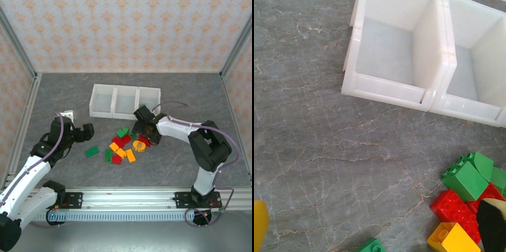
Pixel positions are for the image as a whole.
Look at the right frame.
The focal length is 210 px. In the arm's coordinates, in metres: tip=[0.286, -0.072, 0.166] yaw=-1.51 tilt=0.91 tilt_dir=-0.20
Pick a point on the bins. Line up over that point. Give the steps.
Bins: pixel (435, 54)
Going straight down, the gripper lands at: (326, 219)
Error right in the picture ~ 0.117 m
Error up in the picture ~ 0.196 m
Picture right, in the arm's axes = (cos(yaw), sin(yaw)) = (cos(-1.51), sin(-1.51)) = (0.061, -0.998)
Picture up, in the arm's axes = (-sin(yaw), cos(yaw)) = (0.998, 0.061)
Move = error right * picture right + error up * picture up = 0.117 * (0.061, -0.998) + 0.196 * (0.998, 0.061) = (0.203, -0.105) m
New position = tip + move = (0.286, -0.072) + (0.203, -0.105) = (0.489, -0.177) m
Length of the move = sqrt(0.203**2 + (-0.105)**2) = 0.229 m
Lined up before the move (within 0.02 m)? 0.229 >= 0.02, so no
